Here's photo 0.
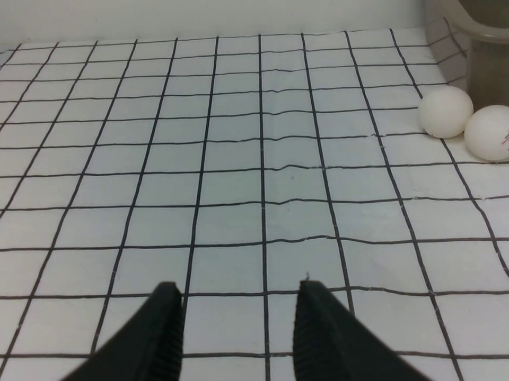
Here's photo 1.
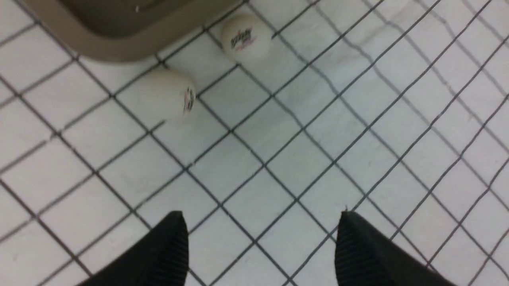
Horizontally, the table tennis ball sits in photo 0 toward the right.
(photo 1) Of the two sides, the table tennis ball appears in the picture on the left.
